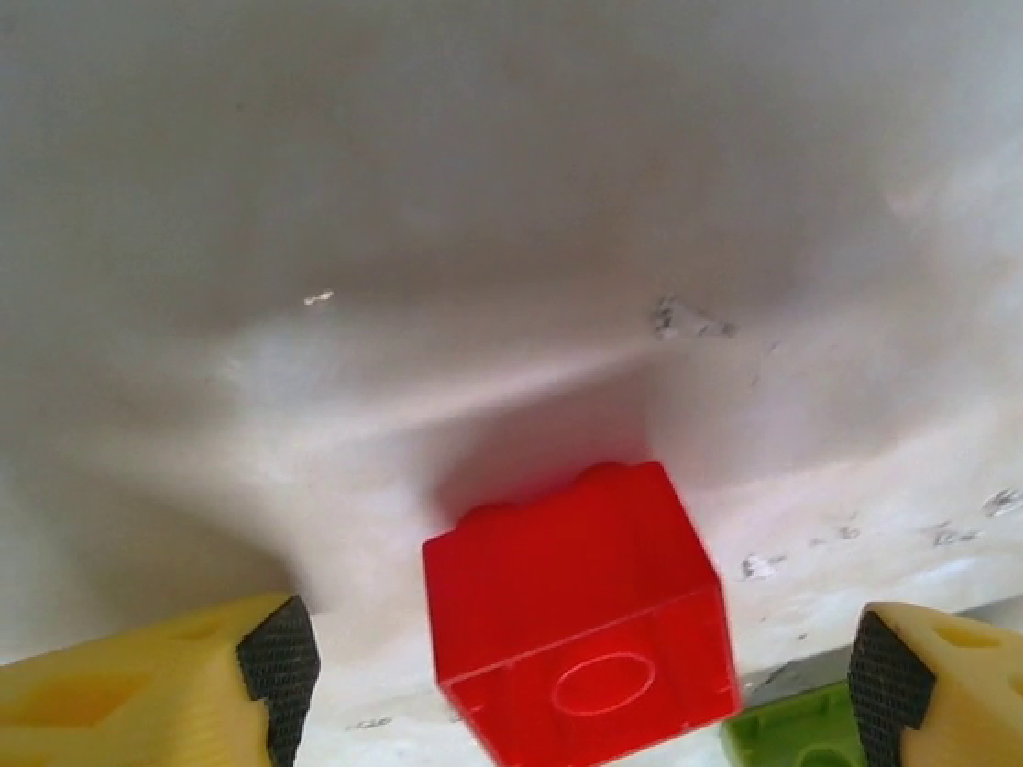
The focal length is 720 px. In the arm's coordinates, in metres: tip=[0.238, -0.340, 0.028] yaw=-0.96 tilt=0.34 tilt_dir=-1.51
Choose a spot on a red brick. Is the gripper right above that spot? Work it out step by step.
Red brick: at (578, 630)
Going straight down, the gripper lands at: (580, 632)
Error right in the picture ~ -0.003 m
Error up in the picture ~ 0.015 m
Picture right, in the arm's axes = (cos(yaw), sin(yaw)) = (cos(-0.96), sin(-0.96)) = (0.574, -0.819)
Picture up, in the arm's axes = (-sin(yaw), cos(yaw)) = (0.819, 0.574)
Move = error right * picture right + error up * picture up = -0.003 * (0.574, -0.819) + 0.015 * (0.819, 0.574) = (0.011, 0.011) m
Target = tip + move = (0.238, -0.340) + (0.011, 0.011) = (0.249, -0.329) m
Length of the move = sqrt(0.011**2 + 0.011**2) = 0.016 m
Lined up (within 0.02 m)? 0.016 < 0.02, so yes
